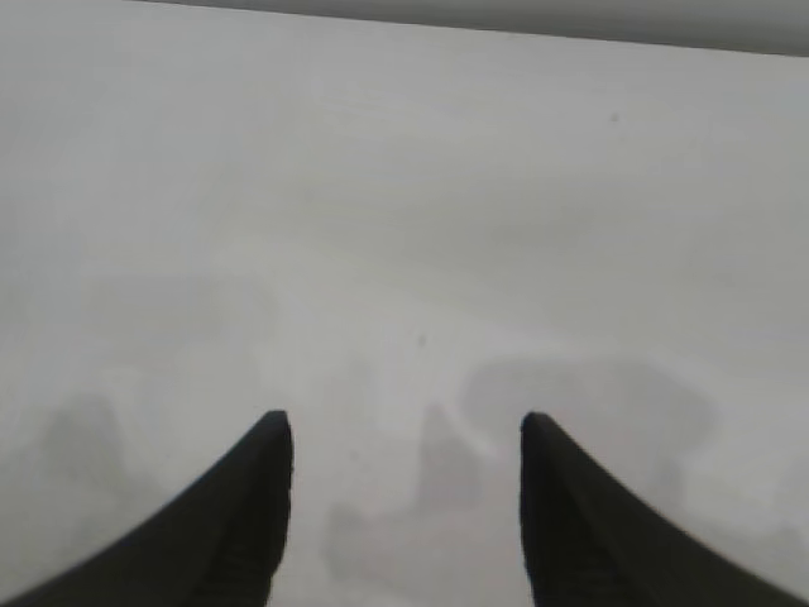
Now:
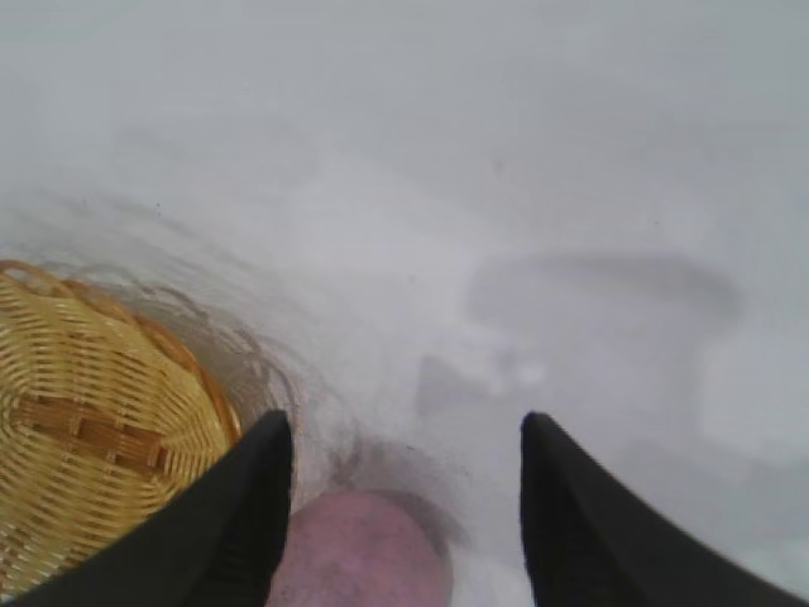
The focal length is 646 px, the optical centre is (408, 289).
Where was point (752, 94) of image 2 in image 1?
[628, 256]
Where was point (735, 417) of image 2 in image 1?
hidden
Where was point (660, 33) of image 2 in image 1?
[543, 212]
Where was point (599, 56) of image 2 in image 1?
[495, 235]
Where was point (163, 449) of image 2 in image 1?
out of view
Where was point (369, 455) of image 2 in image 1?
out of view
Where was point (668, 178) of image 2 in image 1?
[569, 336]
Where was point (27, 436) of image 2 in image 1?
out of view
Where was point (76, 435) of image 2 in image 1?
out of view
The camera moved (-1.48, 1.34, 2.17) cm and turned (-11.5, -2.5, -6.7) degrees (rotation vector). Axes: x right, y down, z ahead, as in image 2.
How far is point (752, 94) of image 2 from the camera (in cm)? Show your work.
In image 1: (628, 256)
Lens distortion: small
With the camera's turn undone = (628, 256) rotated by (11.5, 2.5, 6.7) degrees = (677, 151)
Disparity in x = 677 - 752 = -75 px
Pixels from centre = 677 - 408 = 269 px
Depth = (focal length * move right - pixels from centre * move ahead) / disparity = (646 * (-1.48) - 269 * 2.17) / (-75) = (-956.08 - 583.73) / (-75) = -1539.81 / (-75) = 20.5 cm
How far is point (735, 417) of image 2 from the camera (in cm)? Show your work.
In image 1: hidden, so can't triangulate
Depth by eye ≈ 20.1 cm
